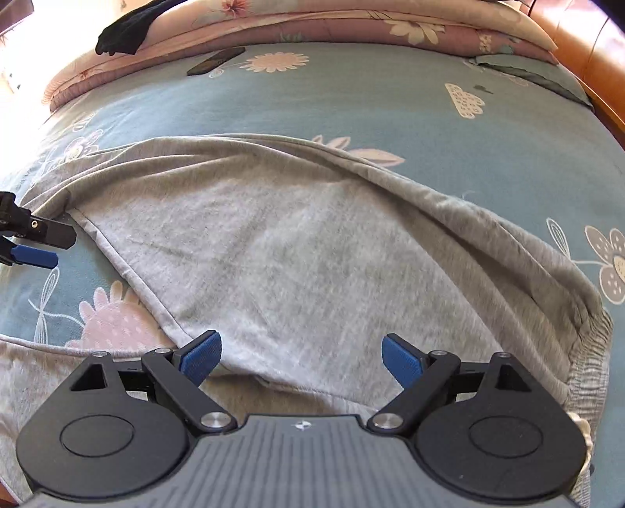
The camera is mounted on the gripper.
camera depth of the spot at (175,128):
0.396 meters
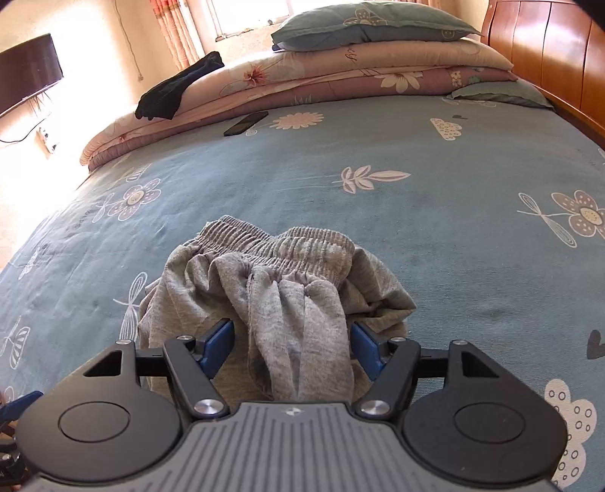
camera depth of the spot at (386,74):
0.725 meters
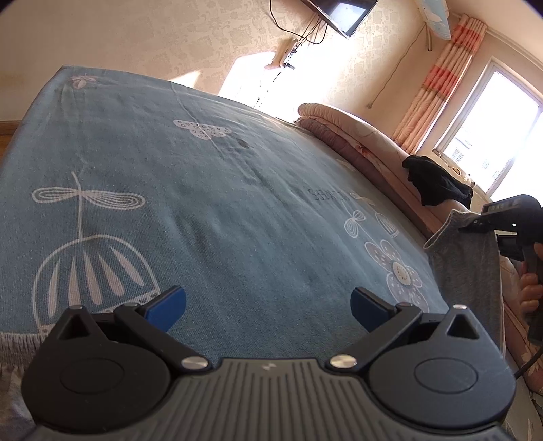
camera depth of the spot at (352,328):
0.251 meters
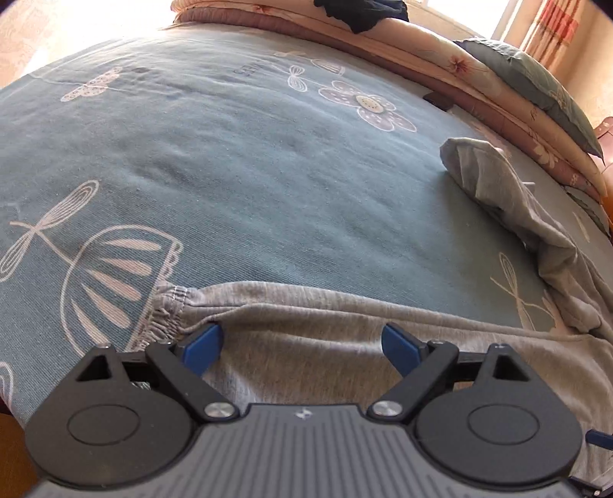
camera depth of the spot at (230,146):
0.260 meters
